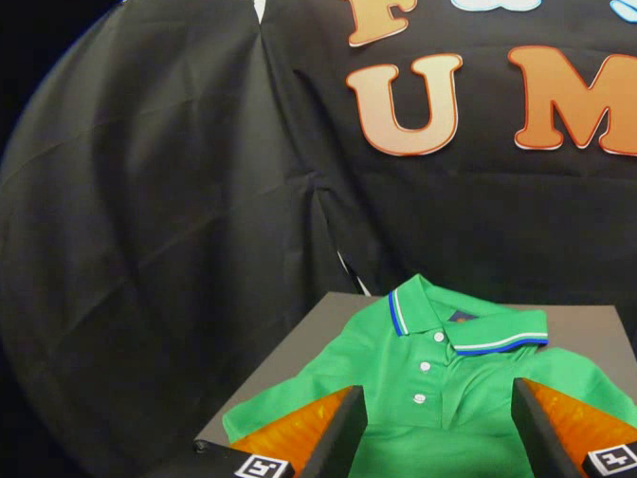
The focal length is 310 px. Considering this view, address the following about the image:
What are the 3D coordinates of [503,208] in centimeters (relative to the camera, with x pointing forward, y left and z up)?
(72.0, -48.5, 10.6)

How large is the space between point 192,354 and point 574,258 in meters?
1.138

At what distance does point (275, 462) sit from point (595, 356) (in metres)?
0.303

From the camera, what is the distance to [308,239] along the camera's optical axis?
1.051 meters

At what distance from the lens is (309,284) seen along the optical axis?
1062 mm

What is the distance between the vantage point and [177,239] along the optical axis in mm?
782

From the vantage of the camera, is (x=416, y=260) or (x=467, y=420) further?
(x=416, y=260)

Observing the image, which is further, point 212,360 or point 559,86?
point 212,360

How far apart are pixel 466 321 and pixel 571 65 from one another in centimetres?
73.1

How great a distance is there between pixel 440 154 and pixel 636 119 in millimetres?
548

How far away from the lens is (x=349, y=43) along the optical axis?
0.758 meters

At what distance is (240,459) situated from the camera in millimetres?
72

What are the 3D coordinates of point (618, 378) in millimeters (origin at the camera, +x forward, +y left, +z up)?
(147, -249, -143)

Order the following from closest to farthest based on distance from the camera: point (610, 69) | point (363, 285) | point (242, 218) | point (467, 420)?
point (467, 420) → point (610, 69) → point (242, 218) → point (363, 285)

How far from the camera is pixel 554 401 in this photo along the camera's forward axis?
8.4cm

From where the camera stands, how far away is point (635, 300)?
0.530 m

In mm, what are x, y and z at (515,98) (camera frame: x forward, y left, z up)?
(575, -431, 417)

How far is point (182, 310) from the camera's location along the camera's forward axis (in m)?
0.789

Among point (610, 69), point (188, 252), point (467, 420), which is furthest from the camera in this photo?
point (188, 252)

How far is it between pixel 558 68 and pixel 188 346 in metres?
1.262

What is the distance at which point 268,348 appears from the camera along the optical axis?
0.962 metres

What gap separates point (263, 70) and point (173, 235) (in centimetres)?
63.3
